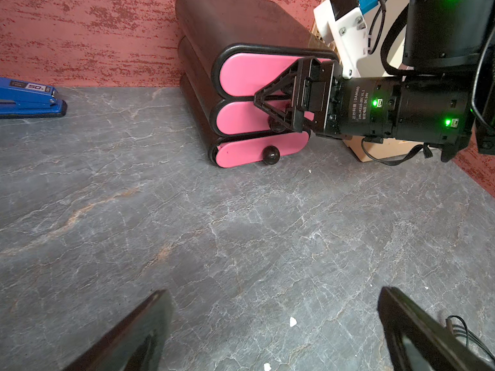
Which horizontal and vertical shift centers the end effector on the drawer near column 236, row 22, in meters? 0.050 left, 0.124 up
Where along the depth axis is the drawer near column 236, row 22, counting from the camera, in meters? 0.279
